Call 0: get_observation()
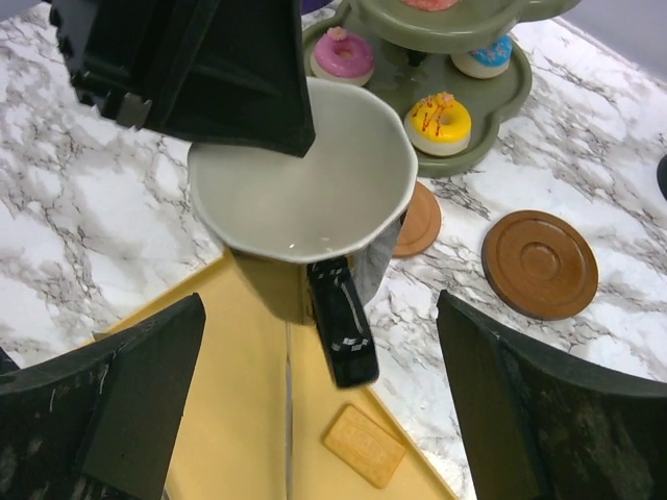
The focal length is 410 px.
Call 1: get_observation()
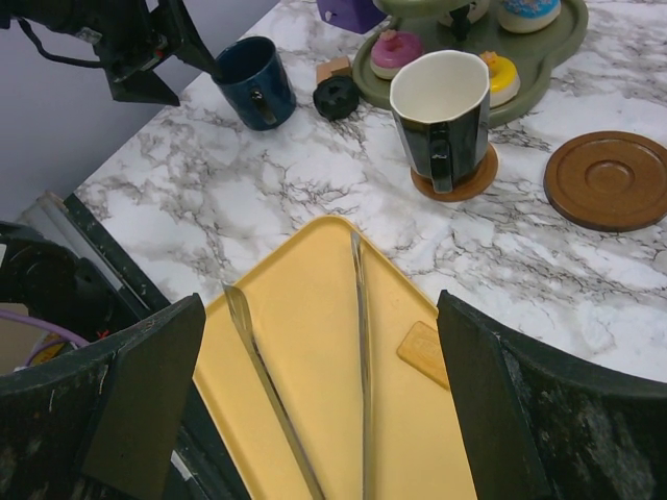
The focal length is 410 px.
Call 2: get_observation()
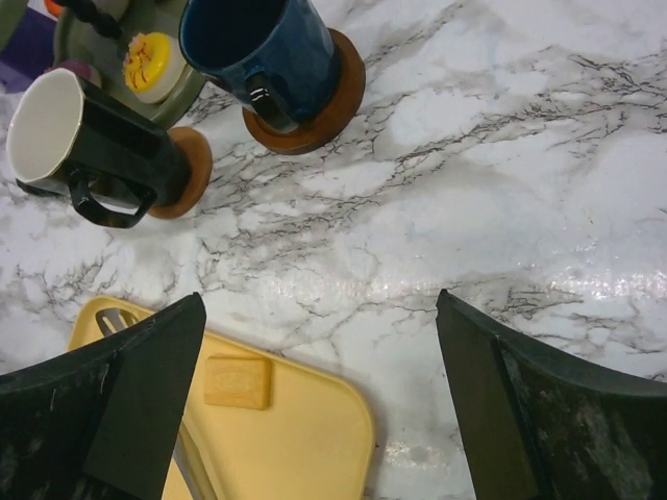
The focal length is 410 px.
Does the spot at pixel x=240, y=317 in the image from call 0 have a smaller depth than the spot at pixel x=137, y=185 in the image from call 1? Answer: Yes
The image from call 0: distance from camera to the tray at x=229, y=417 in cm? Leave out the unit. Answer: 31.2
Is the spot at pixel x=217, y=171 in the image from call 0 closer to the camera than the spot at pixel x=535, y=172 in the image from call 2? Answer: Yes
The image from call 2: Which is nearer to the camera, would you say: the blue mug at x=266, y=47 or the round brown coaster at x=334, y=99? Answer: blue mug
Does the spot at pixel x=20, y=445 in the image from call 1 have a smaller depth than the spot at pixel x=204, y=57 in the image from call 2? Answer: Yes
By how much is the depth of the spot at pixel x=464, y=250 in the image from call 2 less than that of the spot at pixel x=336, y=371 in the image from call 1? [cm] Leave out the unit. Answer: 10.8
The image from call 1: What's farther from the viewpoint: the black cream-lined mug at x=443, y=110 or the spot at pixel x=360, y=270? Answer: spot at pixel x=360, y=270
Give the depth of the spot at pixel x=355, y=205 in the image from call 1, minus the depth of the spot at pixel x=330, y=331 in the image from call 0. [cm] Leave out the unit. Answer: 32.6
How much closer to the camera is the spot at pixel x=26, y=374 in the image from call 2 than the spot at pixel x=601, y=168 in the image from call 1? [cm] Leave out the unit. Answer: 30.3
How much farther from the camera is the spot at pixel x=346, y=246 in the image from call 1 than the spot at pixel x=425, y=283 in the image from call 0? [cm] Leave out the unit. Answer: 5.7
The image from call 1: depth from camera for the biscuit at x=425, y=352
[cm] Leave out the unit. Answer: 34.8
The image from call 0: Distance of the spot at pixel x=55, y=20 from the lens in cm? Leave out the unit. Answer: 11.7
